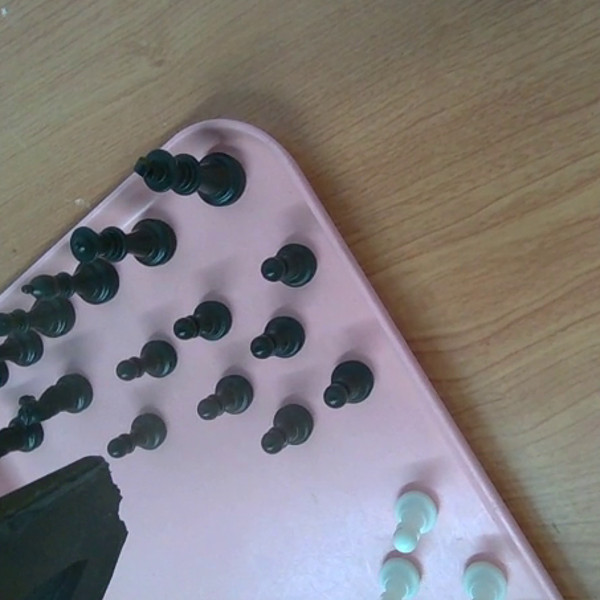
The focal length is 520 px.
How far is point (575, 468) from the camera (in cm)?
17.7
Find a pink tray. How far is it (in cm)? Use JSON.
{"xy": [248, 539], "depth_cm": 22.0}
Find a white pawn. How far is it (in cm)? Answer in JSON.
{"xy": [415, 511], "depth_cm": 18.7}
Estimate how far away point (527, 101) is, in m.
0.163
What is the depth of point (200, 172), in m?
0.172
